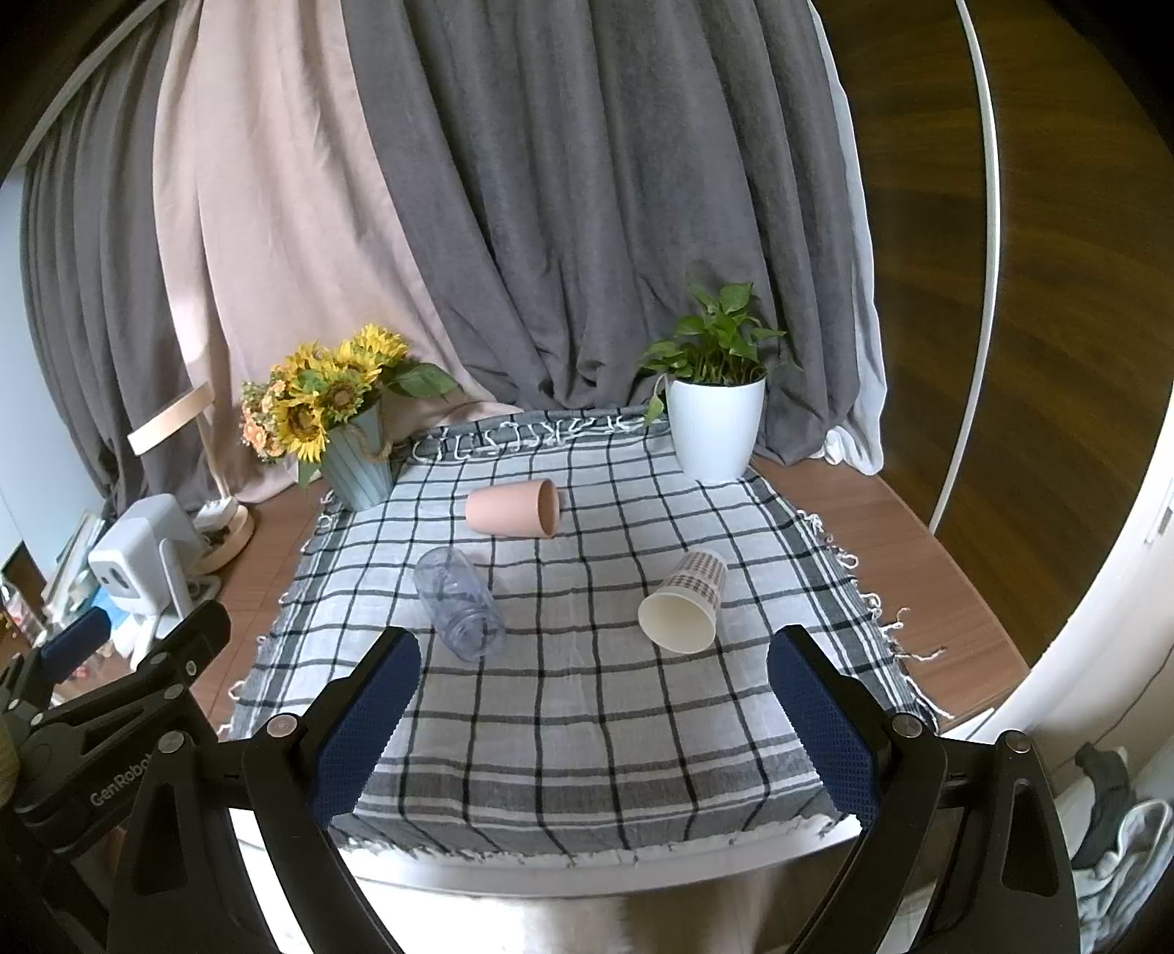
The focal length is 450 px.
[request] Which way would you flick the pink cup at pixel (512,508), right or left from the camera's view, to widen its gap to the white potted plant?
[1] right
[2] left
[reply] 2
[request] If the white potted plant's image x-coordinate (increasing rightward) were mistakenly reported using the pink cup at pixel (512,508)'s, would the value be too small or too large?
[1] too small
[2] too large
[reply] 1
[request] If you cropped inward from the left edge of this photo, which would be cut off first, the paper cup at pixel (684,611) or the sunflower vase?
[1] the sunflower vase
[2] the paper cup
[reply] 1
[request] In the OpenGL convention, where the camera looks down the negative z axis, which object has the more negative z value, the paper cup at pixel (684,611) or the sunflower vase?
[1] the sunflower vase
[2] the paper cup
[reply] 1
[request] Which direction, left or right as seen by the camera, moves the sunflower vase horizontally farther from the paper cup at pixel (684,611)?
[1] left
[2] right
[reply] 1
[request] With pixel rows counted downward from the top edge, which has the larger row number, the sunflower vase or the paper cup at pixel (684,611)?
[1] the paper cup
[2] the sunflower vase
[reply] 1
